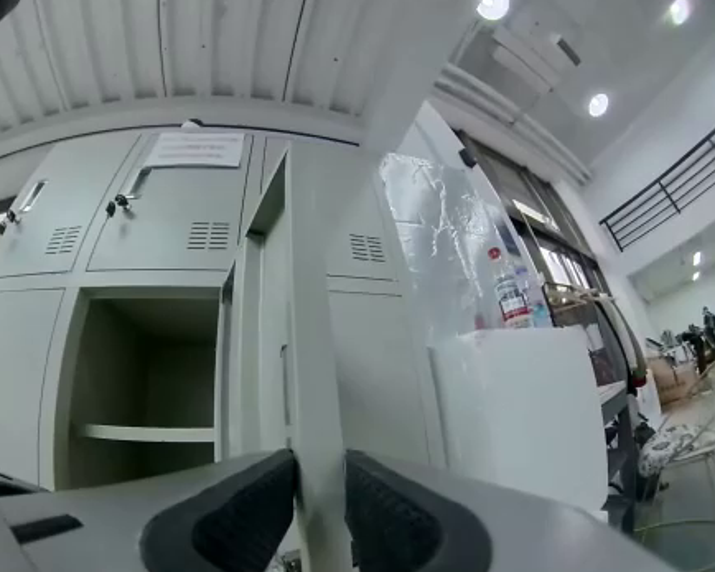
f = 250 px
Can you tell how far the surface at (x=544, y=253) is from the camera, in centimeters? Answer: From the lens, the surface at (x=544, y=253) is about 279.3 centimeters away.
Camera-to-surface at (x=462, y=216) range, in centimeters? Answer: The z-distance from the camera to the surface at (x=462, y=216) is 78.1 centimeters.
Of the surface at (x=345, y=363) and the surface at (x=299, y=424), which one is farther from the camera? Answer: Of the surface at (x=299, y=424) and the surface at (x=345, y=363), the one sitting further away is the surface at (x=345, y=363).
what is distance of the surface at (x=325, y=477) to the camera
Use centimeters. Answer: Looking through the camera, the surface at (x=325, y=477) is about 9.0 centimeters away.
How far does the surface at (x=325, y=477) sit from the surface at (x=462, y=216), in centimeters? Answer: The estimated distance from the surface at (x=325, y=477) to the surface at (x=462, y=216) is 83.1 centimeters.
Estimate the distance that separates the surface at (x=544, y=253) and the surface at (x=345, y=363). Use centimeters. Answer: The real-world distance between the surface at (x=544, y=253) and the surface at (x=345, y=363) is approximately 340.5 centimeters.
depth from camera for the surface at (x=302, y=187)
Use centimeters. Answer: Looking through the camera, the surface at (x=302, y=187) is about 15.2 centimeters away.
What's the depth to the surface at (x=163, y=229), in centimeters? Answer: From the lens, the surface at (x=163, y=229) is about 35.5 centimeters away.
